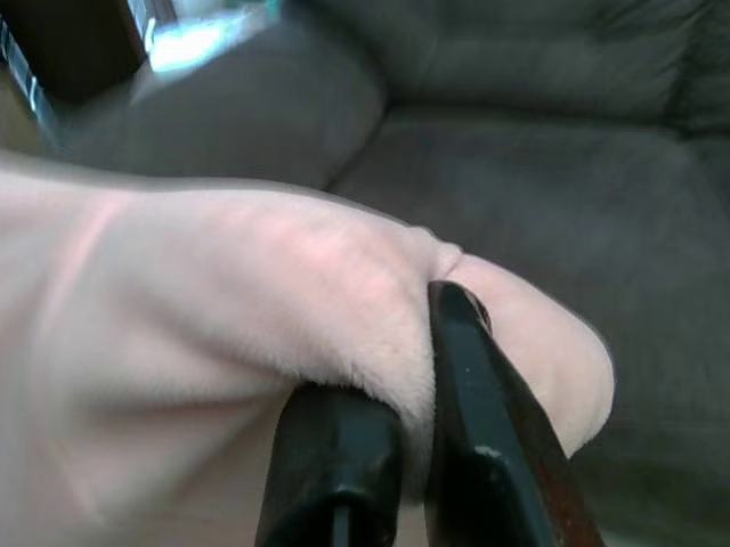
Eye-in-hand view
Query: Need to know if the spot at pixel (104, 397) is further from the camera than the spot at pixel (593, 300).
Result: No.
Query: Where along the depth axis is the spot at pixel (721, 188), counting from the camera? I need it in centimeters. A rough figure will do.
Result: 58 cm.
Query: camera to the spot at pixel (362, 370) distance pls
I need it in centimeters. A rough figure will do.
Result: 6 cm.
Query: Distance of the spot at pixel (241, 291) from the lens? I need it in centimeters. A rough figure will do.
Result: 7 cm.
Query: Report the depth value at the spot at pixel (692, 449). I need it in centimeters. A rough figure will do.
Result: 40 cm.
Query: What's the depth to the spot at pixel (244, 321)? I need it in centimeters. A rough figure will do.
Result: 6 cm.
